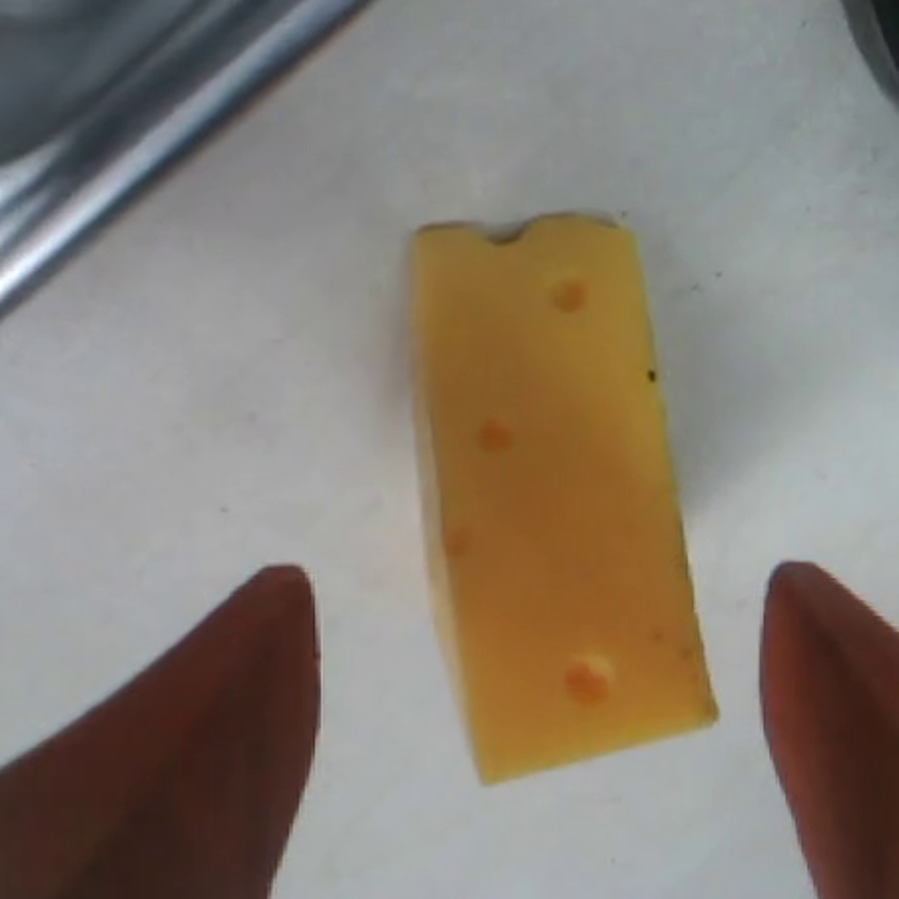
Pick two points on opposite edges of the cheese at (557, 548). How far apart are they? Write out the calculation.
Physical size ≈ 6.6 cm
Endpoints: (504, 243), (593, 754)
Size in pixels = √((593 − 504)² + (754 − 243)²) = 519 px
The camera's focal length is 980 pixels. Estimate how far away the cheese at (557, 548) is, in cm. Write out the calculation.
Depth = focal length × physical size ÷ size in pixels = 980 × 6.6 ÷ 519 = 12.5 cm
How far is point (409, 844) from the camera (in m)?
0.19
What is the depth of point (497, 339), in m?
0.13
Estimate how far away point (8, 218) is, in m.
0.12
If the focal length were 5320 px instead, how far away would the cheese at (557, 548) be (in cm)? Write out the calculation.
Depth = focal length × physical size ÷ size in pixels = 5320 × 6.6 ÷ 519 = 67.7 cm
